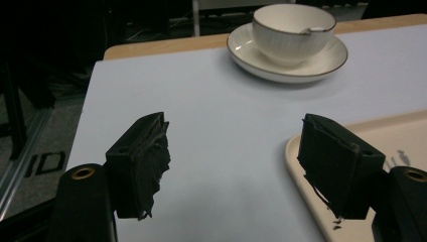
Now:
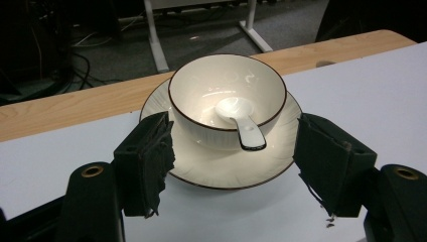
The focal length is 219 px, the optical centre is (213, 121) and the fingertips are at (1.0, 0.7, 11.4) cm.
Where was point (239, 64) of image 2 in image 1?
[299, 11]
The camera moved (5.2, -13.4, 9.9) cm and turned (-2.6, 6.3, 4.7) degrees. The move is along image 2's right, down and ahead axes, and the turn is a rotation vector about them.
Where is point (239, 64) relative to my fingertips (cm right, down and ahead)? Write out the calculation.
Same point in image 1: (299, 11)
Lens distortion: small
With the camera's turn undone = (299, 11) rotated by (2.6, -6.3, -4.7) degrees = (265, -3)
Disparity in y = -3 - 64 = -67 px
Pixels from centre = -3 - 121 = -124 px
Depth = (focal length · move down - pixels from centre · move ahead) / disparity = (219 · (-13.4) - (-124) · 9.9) / (-67) = (-2934.6 - (-1227.6)) / (-67) = -1707 / (-67) = 25.5 cm
Right of the camera = (x - centre x) · depth / focal length = (239 - 213) · 25.5 / 219 = 3.0 cm
Down from the camera = (y - centre y) · depth / focal length = (64 - 121) · 25.5 / 219 = -6.6 cm
Offset = (right, down, depth) - fingertips = (3.0, -6.6, 25.5) - (1.0, 0.7, 11.4) = (2.0, -7.3, 14.1) cm
Between the fingers? no
